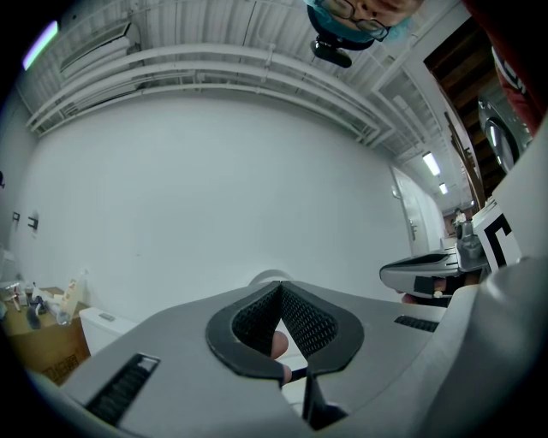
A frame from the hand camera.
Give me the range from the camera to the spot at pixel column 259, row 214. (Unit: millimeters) 760 mm
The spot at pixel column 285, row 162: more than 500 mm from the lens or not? yes
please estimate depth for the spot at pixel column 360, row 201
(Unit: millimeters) 1100 mm
